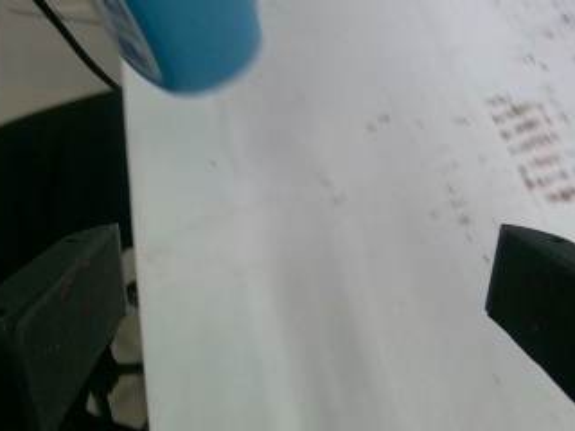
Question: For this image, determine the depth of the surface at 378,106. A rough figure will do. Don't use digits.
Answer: Twenty-five centimetres.

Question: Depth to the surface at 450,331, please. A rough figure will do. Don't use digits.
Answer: Twenty centimetres.

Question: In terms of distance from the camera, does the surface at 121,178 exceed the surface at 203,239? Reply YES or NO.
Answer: YES.

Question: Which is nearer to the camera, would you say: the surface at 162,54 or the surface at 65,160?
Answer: The surface at 162,54.

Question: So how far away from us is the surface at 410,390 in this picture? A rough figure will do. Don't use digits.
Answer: Nineteen centimetres.

